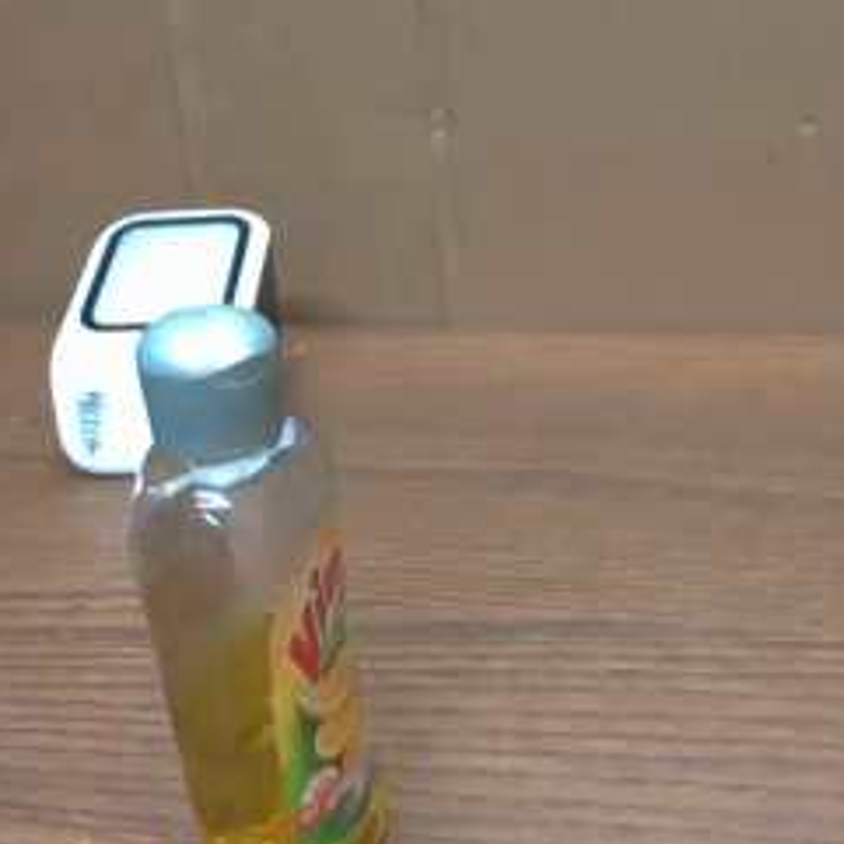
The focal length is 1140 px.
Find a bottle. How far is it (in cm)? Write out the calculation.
Pixel: (232, 520)
Endpoints: (152, 639), (345, 609)
Apparent size = √((345 − 152)² + (639 − 609)²) = 195 px
Actual size ≈ 4.5 cm
Distance from the camera = focal length × actual size ÷ apparent size = 1140 × 4.5 ÷ 195 = 26.3 cm
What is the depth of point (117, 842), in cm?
32.7
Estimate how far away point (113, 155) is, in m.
0.660
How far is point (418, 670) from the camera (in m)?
0.387
